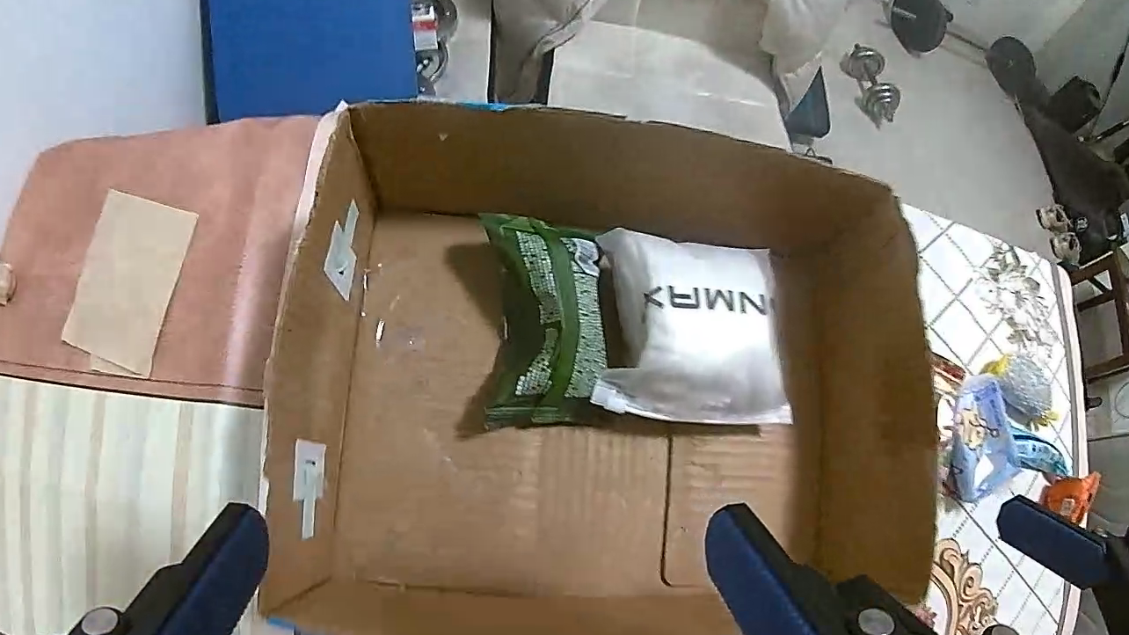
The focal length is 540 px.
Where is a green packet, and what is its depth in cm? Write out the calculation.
Location: (556, 350)
Endpoints: (541, 222), (547, 423)
Apparent span = √((547 - 541)² + (423 - 222)²) = 201 px
True span ≈ 11.2 cm
Distance = focal length · true span / apparent span = 540 · 11.2 / 201 = 30.1 cm
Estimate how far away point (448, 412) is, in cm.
31.4
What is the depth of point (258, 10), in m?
0.578
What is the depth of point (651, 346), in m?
0.271
